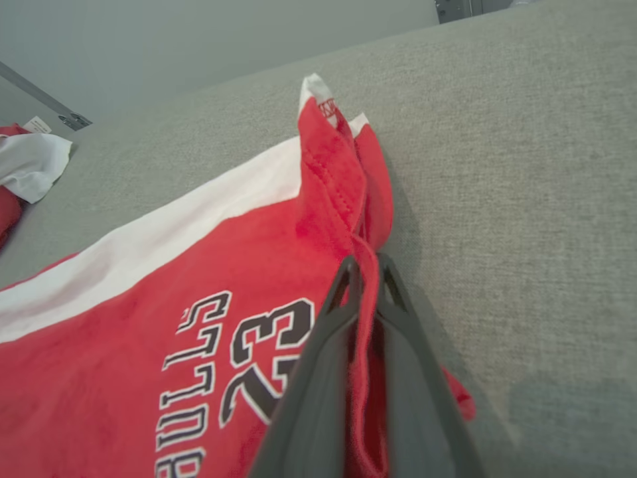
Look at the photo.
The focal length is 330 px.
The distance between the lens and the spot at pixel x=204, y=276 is fifteen centimetres.
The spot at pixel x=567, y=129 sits twelve centimetres from the camera.
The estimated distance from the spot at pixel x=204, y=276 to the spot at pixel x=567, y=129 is sixteen centimetres.
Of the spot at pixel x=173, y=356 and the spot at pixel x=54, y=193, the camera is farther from the spot at pixel x=54, y=193.
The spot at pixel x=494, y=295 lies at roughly ten centimetres from the camera.
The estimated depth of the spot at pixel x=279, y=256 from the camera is fourteen centimetres.
